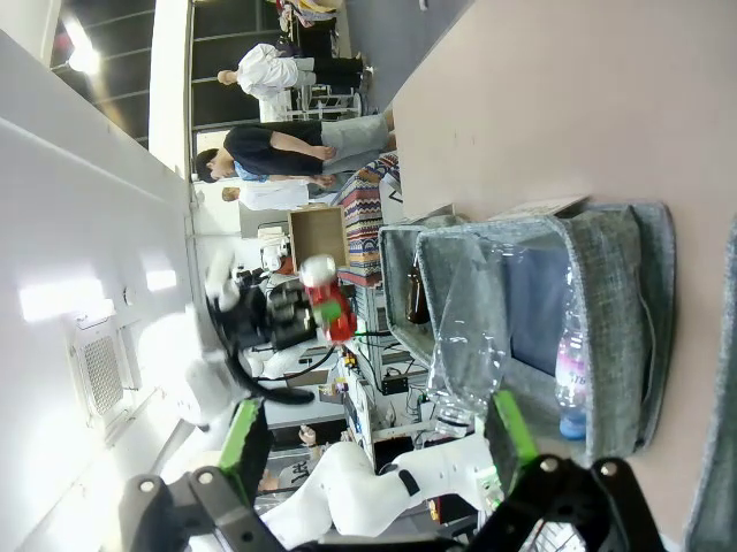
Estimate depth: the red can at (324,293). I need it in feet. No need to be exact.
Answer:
2 ft.
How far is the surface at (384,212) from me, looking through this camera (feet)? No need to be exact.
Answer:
7 ft.
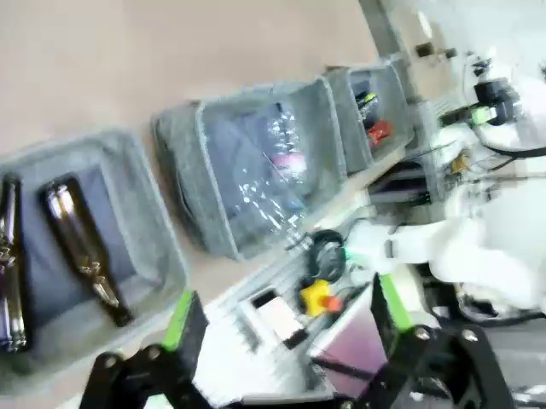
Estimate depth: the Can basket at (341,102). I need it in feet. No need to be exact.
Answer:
2 ft.
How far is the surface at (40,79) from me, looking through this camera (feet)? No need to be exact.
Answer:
1 ft.
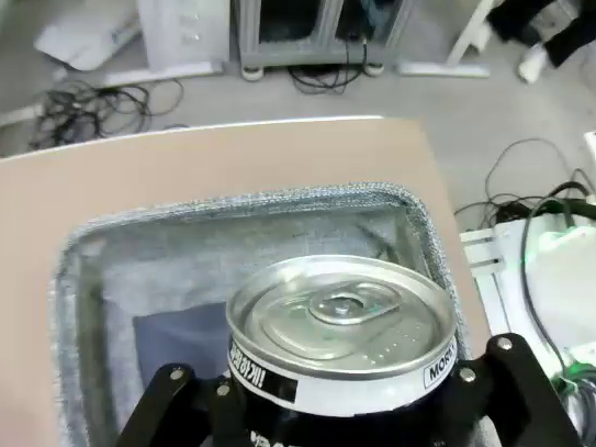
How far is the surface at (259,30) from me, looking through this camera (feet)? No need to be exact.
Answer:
4 ft.
